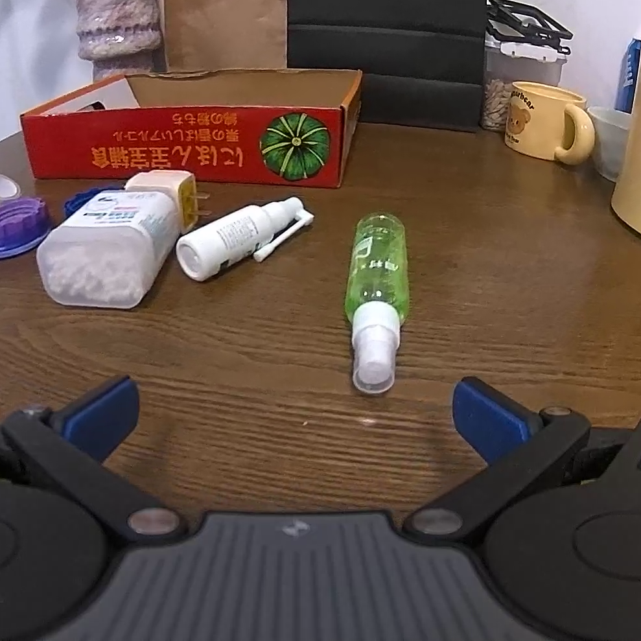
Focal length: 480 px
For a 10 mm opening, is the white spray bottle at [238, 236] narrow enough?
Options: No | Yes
No
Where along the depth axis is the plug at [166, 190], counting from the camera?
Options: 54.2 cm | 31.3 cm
31.3 cm
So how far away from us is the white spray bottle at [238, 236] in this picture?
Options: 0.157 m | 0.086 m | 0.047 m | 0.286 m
0.286 m
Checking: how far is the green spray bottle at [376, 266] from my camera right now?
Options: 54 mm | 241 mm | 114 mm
241 mm
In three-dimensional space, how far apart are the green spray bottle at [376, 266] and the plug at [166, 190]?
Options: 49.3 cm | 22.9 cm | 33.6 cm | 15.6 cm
15.6 cm
